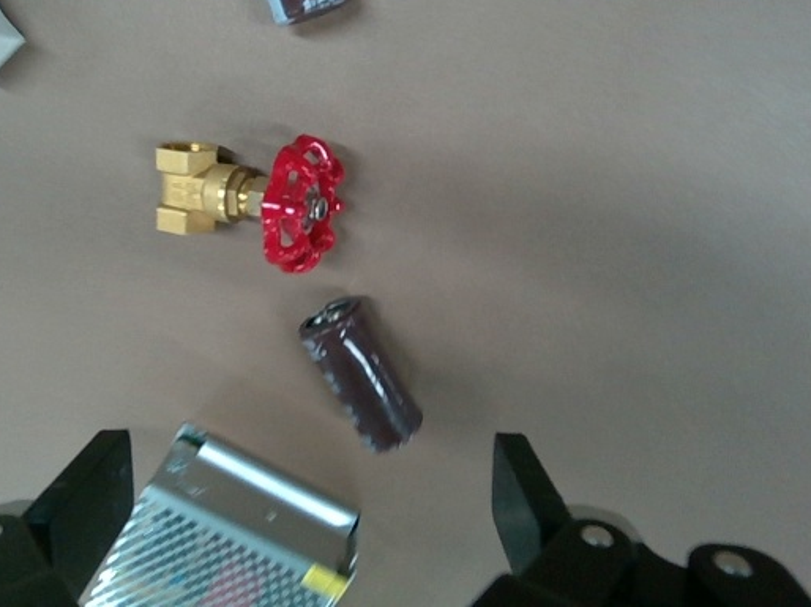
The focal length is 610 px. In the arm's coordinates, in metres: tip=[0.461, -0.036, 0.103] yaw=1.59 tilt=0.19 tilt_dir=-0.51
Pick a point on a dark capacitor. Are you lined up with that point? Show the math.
Dark capacitor: pixel (362, 374)
Where the gripper would land: (345, 333)
Gap right in the image: about 0.007 m
Gap up in the image: about -0.017 m
Image right, in the arm's axes = (cos(yaw), sin(yaw)) = (cos(1.59), sin(1.59)) = (-0.019, 1.000)
Image up, in the arm's axes = (-sin(yaw), cos(yaw)) = (-1.000, -0.019)
Move = gap right * image right + gap up * image up = 0.007 * (-0.019, 1.000) + (-0.017) * (-1.000, -0.019) = (0.017, 0.007) m
New position = tip + move = (0.461, -0.036) + (0.017, 0.007) = (0.478, -0.029) m
Length of the move = sqrt(0.017^2 + 0.007^2) = 0.018 m
Lined up (within 0.02 m)? 0.018 < 0.02, so yes
